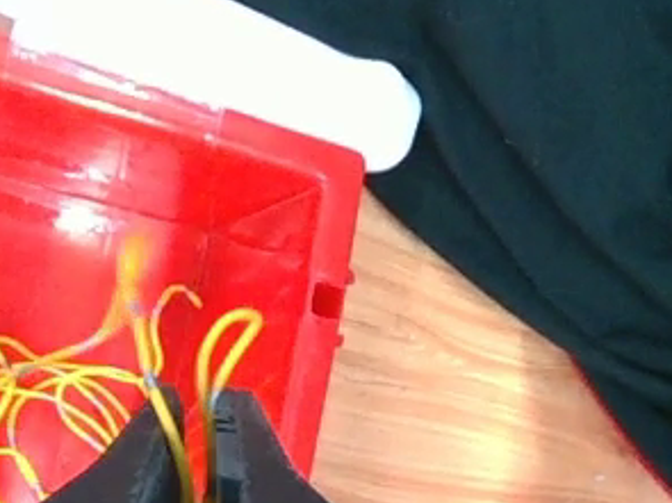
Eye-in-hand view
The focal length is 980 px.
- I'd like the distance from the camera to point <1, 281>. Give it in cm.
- 25.3 cm, roughly.
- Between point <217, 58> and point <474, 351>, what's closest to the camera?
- Going with point <217, 58>.
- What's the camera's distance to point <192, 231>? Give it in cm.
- Somewhere near 27.6 cm.
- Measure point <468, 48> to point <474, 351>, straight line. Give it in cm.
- 9.9 cm
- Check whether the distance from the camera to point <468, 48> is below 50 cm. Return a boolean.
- True
